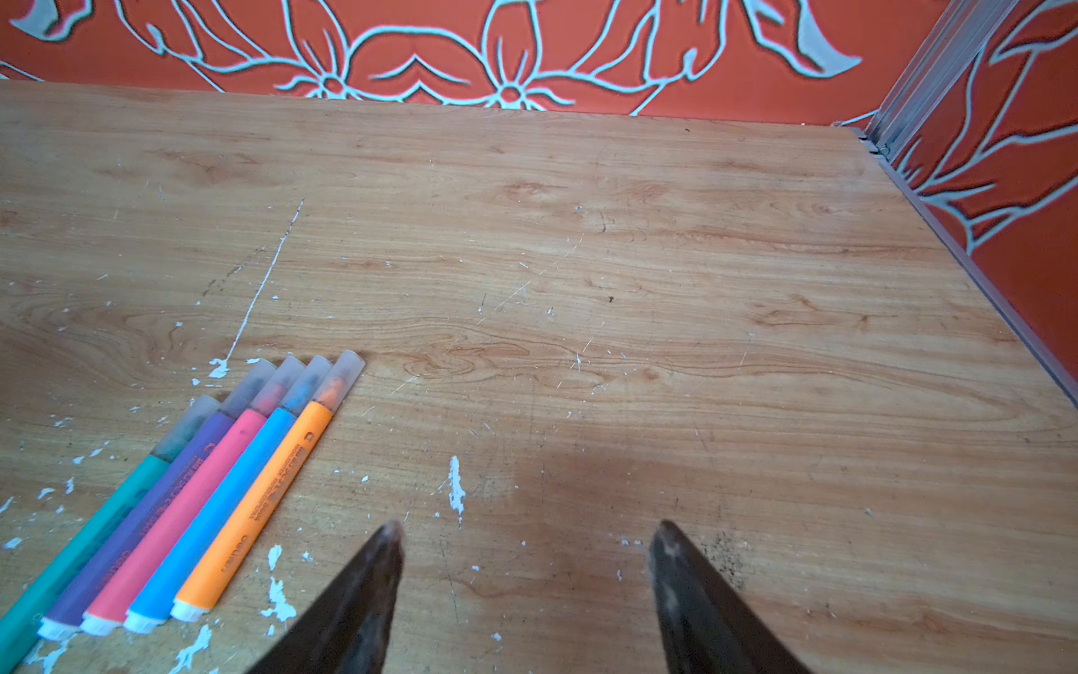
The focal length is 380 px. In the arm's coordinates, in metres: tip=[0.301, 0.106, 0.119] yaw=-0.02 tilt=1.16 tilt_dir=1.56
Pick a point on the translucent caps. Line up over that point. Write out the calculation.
Translucent caps: pixel (289, 376)
Where the gripper would land: (528, 595)
Gap right in the picture ≈ -0.143 m
Gap up in the picture ≈ 0.104 m
Picture right, in the arm's axes = (cos(yaw), sin(yaw)) = (cos(-0.02), sin(-0.02)) = (1.000, -0.020)
Picture up, in the arm's axes = (-sin(yaw), cos(yaw)) = (0.020, 1.000)
Move = gap right · picture right + gap up · picture up = -0.143 · (1.000, -0.020) + 0.104 · (0.020, 1.000) = (-0.141, 0.107) m
New position = tip + move = (0.301, 0.106) + (-0.141, 0.107) = (0.160, 0.213) m
Length of the move = √((-0.141)² + 0.107²) = 0.177 m
Already lined up (within 0.02 m)? 0.177 ≥ 0.02, so no
